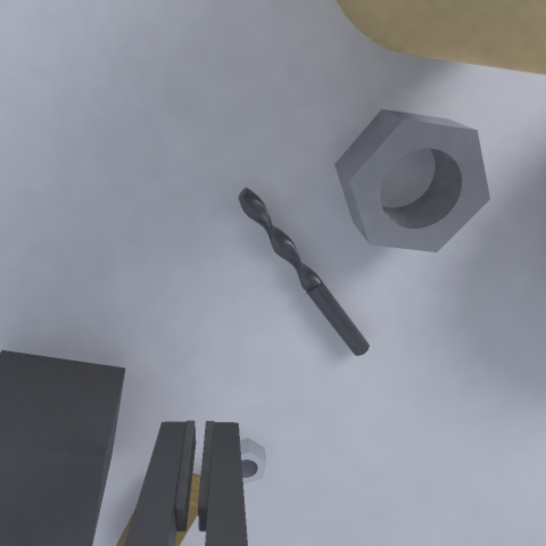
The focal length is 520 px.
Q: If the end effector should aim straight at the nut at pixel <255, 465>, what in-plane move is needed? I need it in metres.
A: right: 0.016 meters, down: 0.080 meters
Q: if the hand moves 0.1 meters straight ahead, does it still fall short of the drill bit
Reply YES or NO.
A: NO
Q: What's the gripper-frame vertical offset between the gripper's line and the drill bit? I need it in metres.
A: up: 0.011 meters
